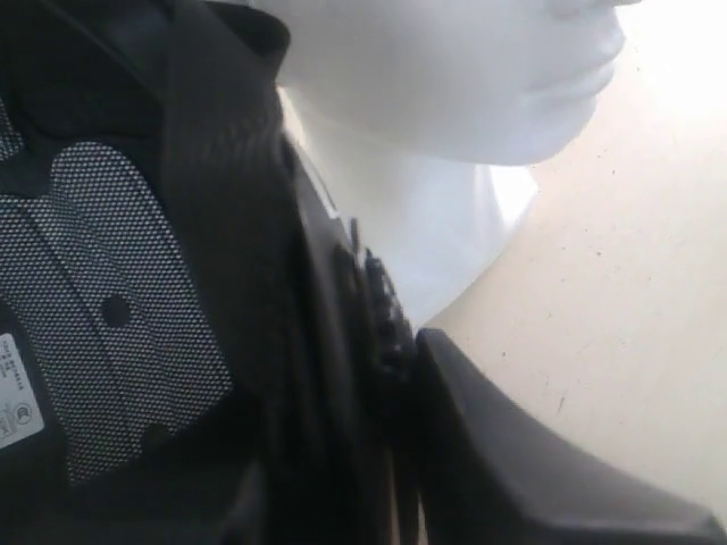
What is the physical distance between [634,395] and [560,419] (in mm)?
45

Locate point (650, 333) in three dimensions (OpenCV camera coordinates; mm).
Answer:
(179, 53, 349)

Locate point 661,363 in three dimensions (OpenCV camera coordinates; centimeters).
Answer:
(18.0, 7.0, 33.7)

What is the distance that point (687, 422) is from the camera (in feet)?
1.039

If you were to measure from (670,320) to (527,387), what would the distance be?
0.329ft

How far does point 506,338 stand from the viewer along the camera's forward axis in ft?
1.184

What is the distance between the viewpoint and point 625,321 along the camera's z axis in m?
0.355

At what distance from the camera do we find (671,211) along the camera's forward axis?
0.395m

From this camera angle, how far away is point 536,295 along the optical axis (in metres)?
0.375

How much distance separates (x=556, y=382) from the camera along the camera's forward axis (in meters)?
0.341

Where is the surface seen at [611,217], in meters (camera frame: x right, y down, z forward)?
(0.178, -0.021, 0.400)

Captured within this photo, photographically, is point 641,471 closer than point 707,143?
Yes

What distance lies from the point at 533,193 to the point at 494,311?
0.332 feet

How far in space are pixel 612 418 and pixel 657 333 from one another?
0.064m

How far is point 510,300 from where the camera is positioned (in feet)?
1.232

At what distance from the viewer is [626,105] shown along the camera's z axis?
0.458 m

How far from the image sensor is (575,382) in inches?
13.34

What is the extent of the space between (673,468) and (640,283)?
0.380 feet
